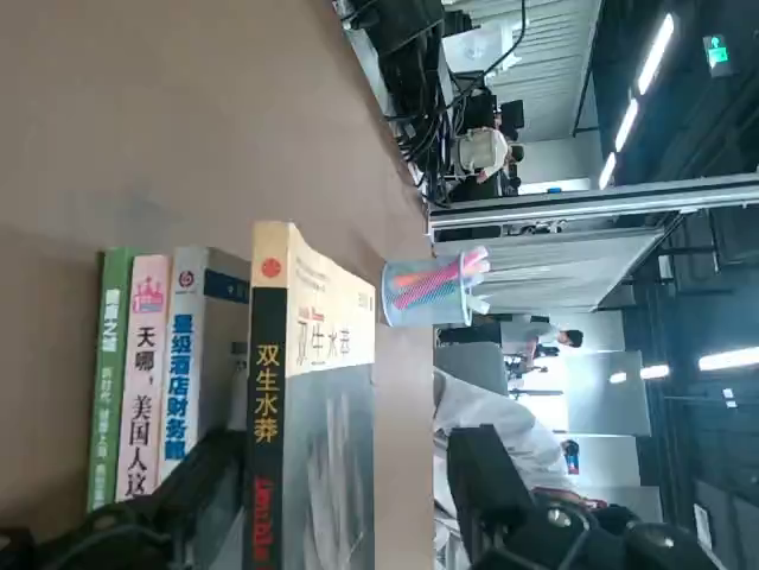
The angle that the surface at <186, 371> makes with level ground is 86°.
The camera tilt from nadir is 73°.
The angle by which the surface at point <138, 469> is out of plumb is 0°.
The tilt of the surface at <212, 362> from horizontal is 1°.
